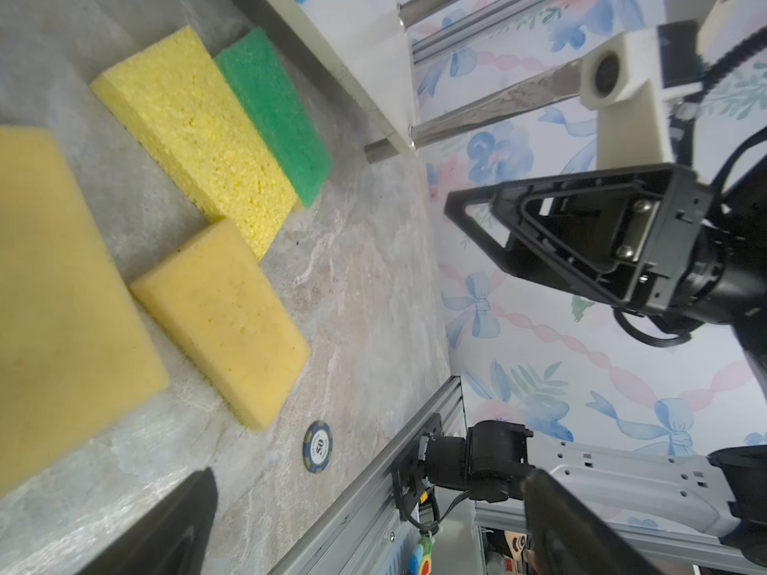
<question>Scanning the photo from its right edge to its left, does the centre come before or after the pale yellow sponge seen at x=167, y=94?</question>
<answer>Before.</answer>
<question>A person stands in front of the camera, facing it. Which of their hands, right or left, is nearer to the pale yellow sponge seen at x=167, y=94?</question>
<answer>Right.</answer>
<question>Would lifting the green sponge seen at x=248, y=62 straight up in the picture leave it on the left side of the image?</question>
<answer>Yes.</answer>
